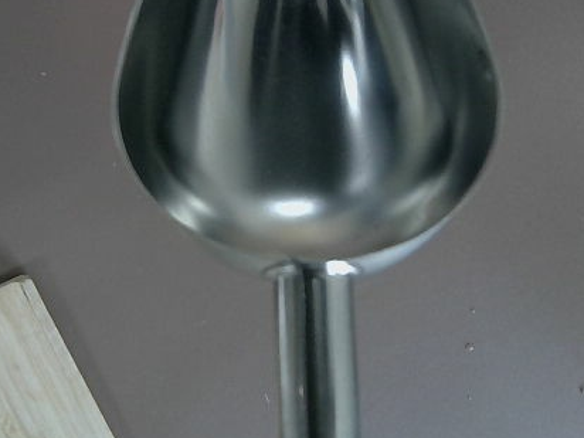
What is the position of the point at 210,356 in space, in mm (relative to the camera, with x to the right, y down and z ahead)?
(-48, 81, 390)

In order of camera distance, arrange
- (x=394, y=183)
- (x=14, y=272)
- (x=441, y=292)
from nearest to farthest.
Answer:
(x=394, y=183), (x=14, y=272), (x=441, y=292)

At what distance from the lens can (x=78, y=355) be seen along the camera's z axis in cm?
38.3

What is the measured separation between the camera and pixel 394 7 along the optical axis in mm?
114

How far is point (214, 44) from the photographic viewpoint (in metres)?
0.116

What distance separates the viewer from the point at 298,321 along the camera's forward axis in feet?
0.355

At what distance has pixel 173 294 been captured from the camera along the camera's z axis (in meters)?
0.383

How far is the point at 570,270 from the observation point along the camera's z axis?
1.325ft

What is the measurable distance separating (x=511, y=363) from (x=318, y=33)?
1.128 feet

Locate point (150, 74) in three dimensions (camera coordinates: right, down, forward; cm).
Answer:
(-2.7, -2.8, 12.4)

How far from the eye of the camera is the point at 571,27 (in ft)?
1.258

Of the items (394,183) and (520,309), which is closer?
(394,183)

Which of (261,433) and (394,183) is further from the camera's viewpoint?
(261,433)

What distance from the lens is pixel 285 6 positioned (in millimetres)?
113

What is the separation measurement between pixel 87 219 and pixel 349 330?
0.292 metres

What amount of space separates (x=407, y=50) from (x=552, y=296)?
0.329m

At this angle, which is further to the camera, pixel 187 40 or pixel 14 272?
pixel 14 272

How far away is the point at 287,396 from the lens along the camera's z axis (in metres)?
0.107

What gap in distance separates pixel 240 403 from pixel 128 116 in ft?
0.978

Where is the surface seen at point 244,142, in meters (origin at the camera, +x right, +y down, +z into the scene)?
(-0.008, -0.014, 0.116)

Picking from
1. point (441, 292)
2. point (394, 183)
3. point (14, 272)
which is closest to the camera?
point (394, 183)

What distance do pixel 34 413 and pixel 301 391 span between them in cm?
31.2
